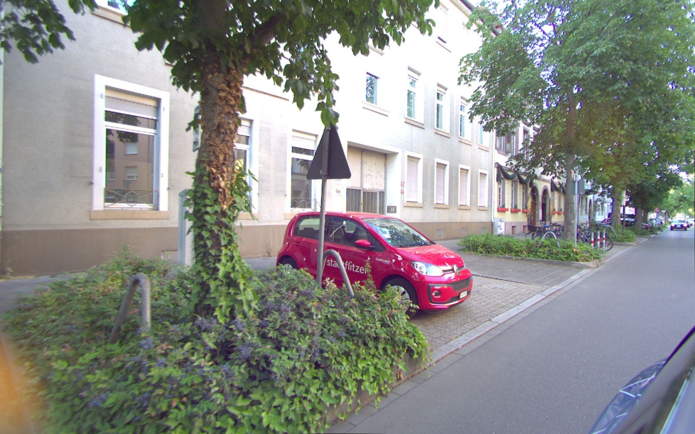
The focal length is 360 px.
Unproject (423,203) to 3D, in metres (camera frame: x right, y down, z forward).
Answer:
(3.62, -0.43, 16.08)

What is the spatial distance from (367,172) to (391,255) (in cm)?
926

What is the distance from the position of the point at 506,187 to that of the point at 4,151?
2414 centimetres

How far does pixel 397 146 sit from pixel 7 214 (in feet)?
39.1

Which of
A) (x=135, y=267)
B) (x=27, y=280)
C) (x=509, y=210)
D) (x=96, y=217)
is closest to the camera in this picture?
(x=135, y=267)

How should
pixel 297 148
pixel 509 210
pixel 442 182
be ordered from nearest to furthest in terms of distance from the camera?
pixel 297 148
pixel 442 182
pixel 509 210

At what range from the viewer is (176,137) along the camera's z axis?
27.2ft

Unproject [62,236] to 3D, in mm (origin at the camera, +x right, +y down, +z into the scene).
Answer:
(-5301, 434, 6805)

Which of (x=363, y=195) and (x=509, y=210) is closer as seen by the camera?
(x=363, y=195)

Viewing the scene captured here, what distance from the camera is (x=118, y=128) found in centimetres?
765

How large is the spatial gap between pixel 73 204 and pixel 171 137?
2323 mm

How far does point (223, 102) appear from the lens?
9.46 feet

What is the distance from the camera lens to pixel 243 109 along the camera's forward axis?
305cm

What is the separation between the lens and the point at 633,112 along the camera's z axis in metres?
11.8

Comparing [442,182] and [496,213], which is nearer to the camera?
[442,182]

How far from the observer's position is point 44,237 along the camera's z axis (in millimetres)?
6616

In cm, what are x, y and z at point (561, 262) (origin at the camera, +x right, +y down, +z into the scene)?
(667, 146, 1096)

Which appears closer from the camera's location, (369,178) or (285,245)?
(285,245)

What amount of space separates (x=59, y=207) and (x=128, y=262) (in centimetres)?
267

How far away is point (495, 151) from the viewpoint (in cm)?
2196

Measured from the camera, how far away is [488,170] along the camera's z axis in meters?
21.3

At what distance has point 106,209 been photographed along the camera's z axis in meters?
7.35

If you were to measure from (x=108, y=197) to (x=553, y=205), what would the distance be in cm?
3381
